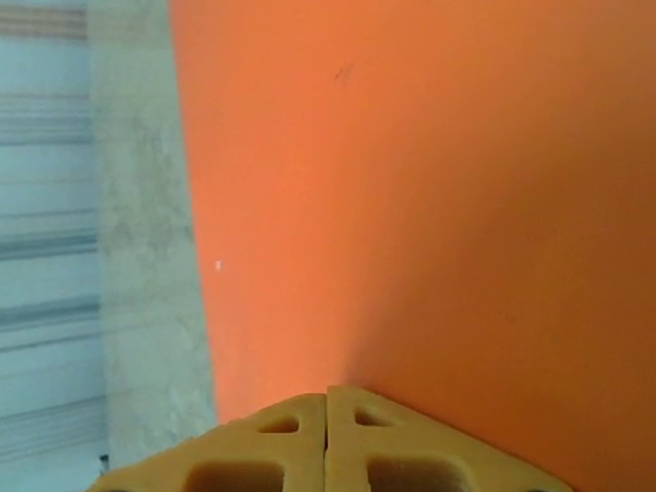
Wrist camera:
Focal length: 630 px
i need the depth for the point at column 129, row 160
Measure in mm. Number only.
491
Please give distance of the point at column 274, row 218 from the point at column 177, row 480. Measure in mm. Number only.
56
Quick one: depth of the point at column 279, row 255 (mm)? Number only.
116
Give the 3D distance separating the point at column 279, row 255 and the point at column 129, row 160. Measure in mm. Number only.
410
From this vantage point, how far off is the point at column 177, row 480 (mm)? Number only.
69
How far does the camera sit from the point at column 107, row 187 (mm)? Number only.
569
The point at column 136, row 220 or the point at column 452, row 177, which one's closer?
point at column 452, row 177
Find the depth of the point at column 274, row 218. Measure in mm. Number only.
116
